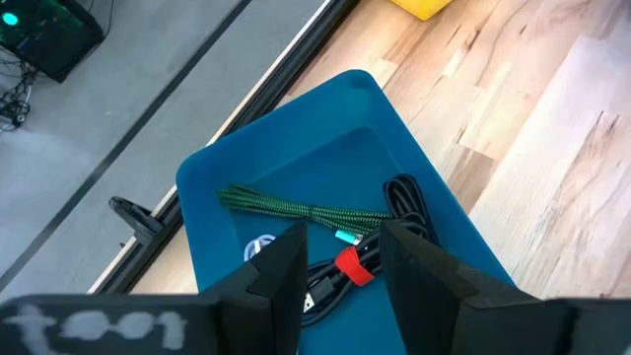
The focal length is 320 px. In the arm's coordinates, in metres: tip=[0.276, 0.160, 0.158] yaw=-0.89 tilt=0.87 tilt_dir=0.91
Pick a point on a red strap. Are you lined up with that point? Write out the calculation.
Red strap: pixel (347, 260)
Going straight down, the gripper lands at: (385, 300)
Offset right in the image ≈ -0.022 m
Offset up in the image ≈ 0.023 m
Image right, in the arm's axes = (cos(yaw), sin(yaw)) = (cos(-0.89), sin(-0.89)) = (0.629, -0.777)
Image up, in the arm's axes = (-sin(yaw), cos(yaw)) = (0.777, 0.629)
Move = offset right * image right + offset up * image up = -0.022 * (0.629, -0.777) + 0.023 * (0.777, 0.629) = (0.004, 0.032) m
Target = tip + move = (0.276, 0.160) + (0.004, 0.032) = (0.280, 0.192) m
Length of the move = sqrt(0.004^2 + 0.032^2) = 0.032 m
Lined up (within 0.02 m)? 0.032 >= 0.02, so no
